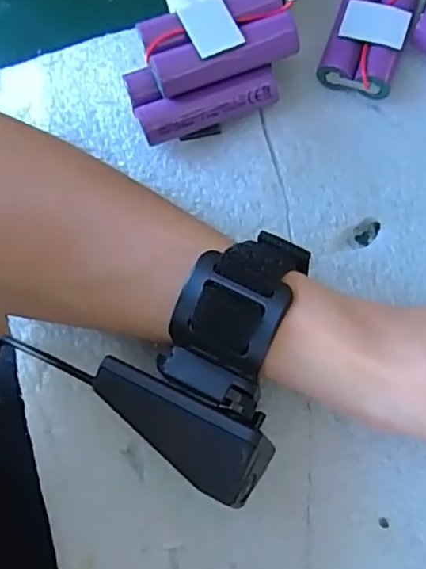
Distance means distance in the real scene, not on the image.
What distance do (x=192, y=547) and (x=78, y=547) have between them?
0.046 meters

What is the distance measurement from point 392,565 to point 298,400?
0.247 ft

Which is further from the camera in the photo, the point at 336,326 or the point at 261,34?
the point at 261,34

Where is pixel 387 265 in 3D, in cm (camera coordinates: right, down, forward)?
(7.9, -0.9, 25.9)

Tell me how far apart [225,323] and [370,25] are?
0.170 metres

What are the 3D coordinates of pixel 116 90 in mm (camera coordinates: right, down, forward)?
(-46, -95, 301)

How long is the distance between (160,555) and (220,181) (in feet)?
0.542

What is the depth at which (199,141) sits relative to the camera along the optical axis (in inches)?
11.35

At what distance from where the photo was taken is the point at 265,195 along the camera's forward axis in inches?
10.84

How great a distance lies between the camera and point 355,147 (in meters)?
0.277

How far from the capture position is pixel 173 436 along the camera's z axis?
214 millimetres

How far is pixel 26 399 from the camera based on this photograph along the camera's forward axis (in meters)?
0.264

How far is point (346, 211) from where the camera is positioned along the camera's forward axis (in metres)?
0.268

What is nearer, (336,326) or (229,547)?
(336,326)

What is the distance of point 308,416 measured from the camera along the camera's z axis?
0.801ft

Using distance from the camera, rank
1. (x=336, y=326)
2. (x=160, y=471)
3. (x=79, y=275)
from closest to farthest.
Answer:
(x=336, y=326), (x=79, y=275), (x=160, y=471)

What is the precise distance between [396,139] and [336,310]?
0.408 ft

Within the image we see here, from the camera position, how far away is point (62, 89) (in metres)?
0.309

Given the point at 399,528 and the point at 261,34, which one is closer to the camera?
the point at 399,528

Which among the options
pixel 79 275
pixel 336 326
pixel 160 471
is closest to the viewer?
pixel 336 326

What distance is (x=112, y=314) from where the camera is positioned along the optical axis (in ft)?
0.746

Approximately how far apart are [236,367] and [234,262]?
0.038 meters

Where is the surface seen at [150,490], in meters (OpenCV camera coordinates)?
(-0.025, 0.085, 0.244)
